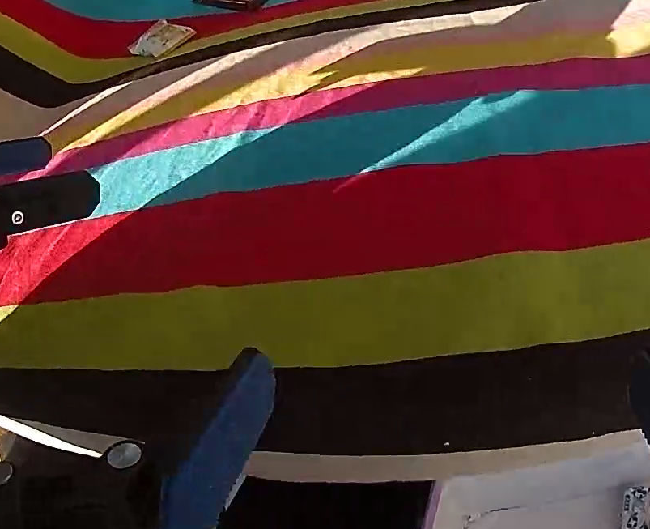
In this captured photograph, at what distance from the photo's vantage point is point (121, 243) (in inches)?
10.44

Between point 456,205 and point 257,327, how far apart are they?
10.0 centimetres

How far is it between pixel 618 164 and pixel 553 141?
3.7 cm

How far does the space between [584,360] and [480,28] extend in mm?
307

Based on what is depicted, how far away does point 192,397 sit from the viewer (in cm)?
18.3

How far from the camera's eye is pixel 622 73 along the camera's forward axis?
261 millimetres

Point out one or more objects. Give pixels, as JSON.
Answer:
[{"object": "box", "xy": [450, 526]}]

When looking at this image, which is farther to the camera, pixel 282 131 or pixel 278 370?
pixel 282 131

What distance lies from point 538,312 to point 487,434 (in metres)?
0.048

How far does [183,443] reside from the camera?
8.6 centimetres

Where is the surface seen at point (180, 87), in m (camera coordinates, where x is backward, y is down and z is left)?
(-0.420, -0.153, 0.138)

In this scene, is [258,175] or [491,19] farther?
[491,19]

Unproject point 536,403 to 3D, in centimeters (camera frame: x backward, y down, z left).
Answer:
(-15.4, 4.9, -6.9)

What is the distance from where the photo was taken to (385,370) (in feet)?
0.550

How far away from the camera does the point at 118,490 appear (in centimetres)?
7.4

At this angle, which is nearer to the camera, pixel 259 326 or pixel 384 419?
pixel 384 419

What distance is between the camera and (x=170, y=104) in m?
0.394

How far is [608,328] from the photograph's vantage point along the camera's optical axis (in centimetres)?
15.0
